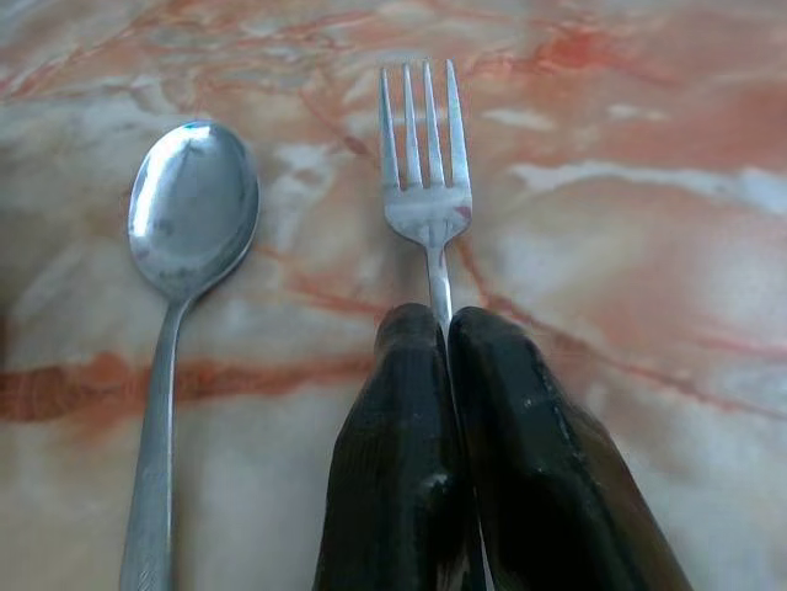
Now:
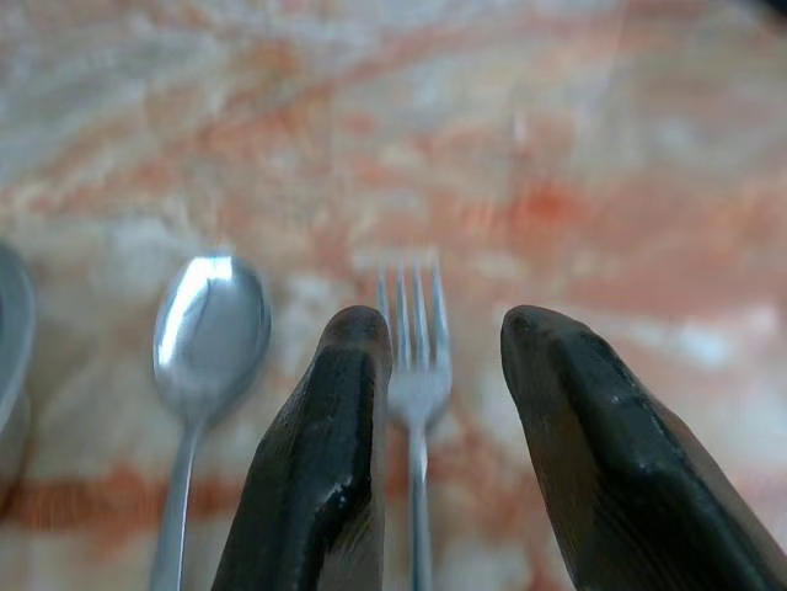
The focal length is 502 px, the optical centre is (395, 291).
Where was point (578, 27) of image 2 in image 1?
out of view
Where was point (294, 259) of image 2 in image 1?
[284, 127]
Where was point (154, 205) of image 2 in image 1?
[124, 81]
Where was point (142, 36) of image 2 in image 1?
out of view
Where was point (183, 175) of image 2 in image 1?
[155, 47]
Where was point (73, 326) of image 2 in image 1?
[43, 214]
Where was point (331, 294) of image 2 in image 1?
[328, 162]
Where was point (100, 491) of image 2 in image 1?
[83, 379]
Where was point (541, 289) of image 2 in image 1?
[571, 141]
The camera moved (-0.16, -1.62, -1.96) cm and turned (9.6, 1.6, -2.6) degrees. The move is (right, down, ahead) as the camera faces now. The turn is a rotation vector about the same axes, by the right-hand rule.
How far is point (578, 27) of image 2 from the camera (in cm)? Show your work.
Same point in image 1: out of view, so can't triangulate
Depth by eye ≈ 33.1 cm
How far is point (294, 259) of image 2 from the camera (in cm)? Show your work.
Same point in image 1: (284, 127)
Lens distortion: small
Corrected for the turn = (284, 127) rotated by (-9.6, -1.6, 2.6) degrees = (279, 210)
Parallax in y = 210 - 259 = -49 px
Pixels from centre = 210 - 291 = -81 px
Depth = (focal length · move down - pixels from centre · move ahead) / parallax = (502 · (-1.62) - (-81) · (-1.96)) / (-49) = (-813.24 - 158.76) / (-49) = -972 / (-49) = 19.8 cm
